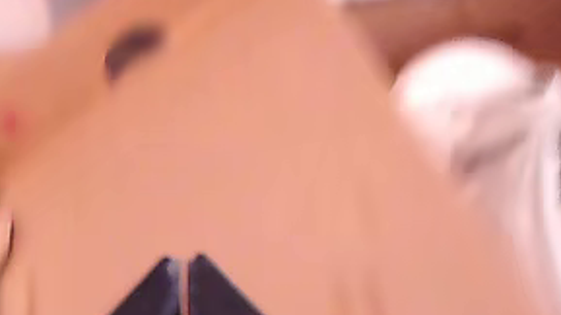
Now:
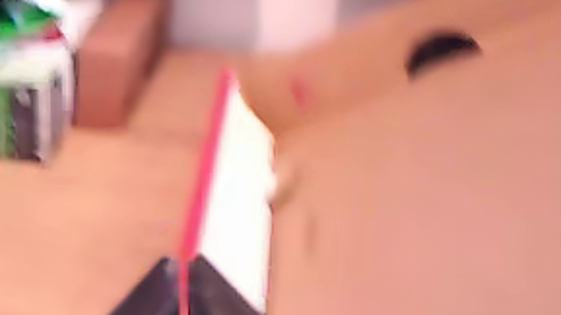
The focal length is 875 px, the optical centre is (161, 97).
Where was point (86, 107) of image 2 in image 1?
out of view
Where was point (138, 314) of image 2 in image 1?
on the gripper
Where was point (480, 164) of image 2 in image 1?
[168, 203]
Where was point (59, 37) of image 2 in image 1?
out of view
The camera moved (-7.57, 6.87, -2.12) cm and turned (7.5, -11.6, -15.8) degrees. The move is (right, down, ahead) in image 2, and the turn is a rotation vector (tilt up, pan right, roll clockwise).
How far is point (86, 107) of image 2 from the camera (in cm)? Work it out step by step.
Same point in image 1: out of view, so can't triangulate
Depth by eye ≈ 51.3 cm
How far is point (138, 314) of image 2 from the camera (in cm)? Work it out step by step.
Same point in image 1: it moves with the camera, so can't triangulate
Depth by eye ≈ 11.0 cm
